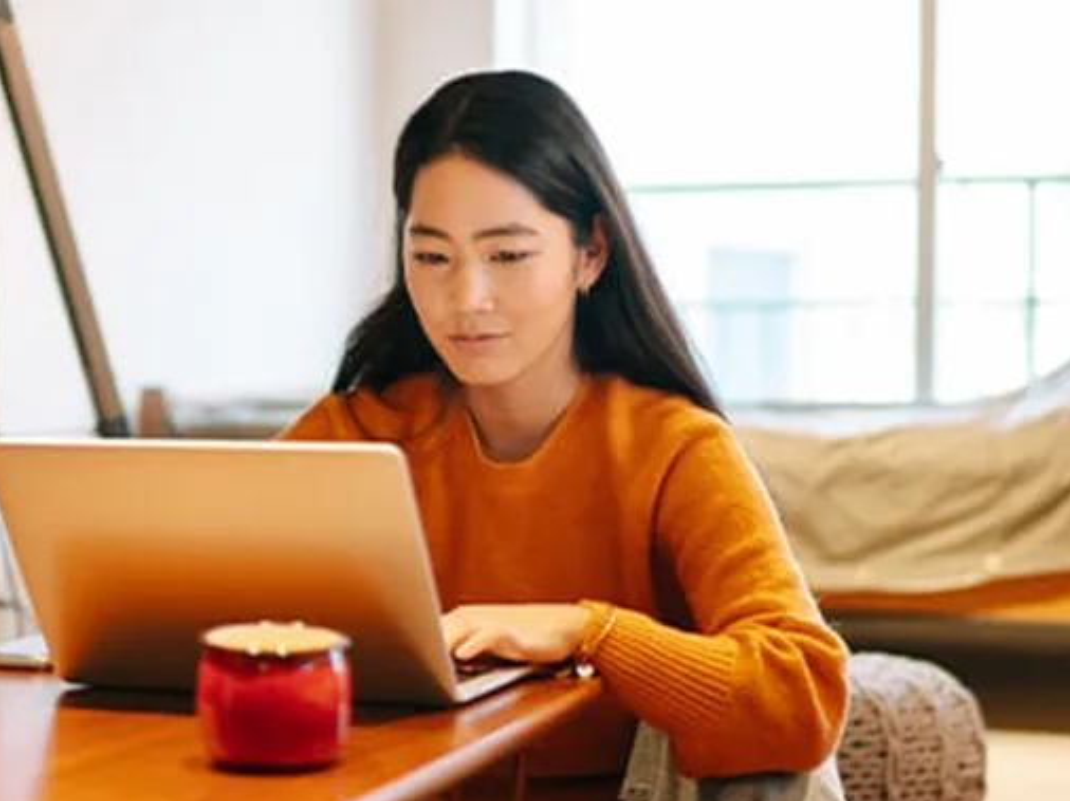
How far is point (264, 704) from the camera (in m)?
1.19
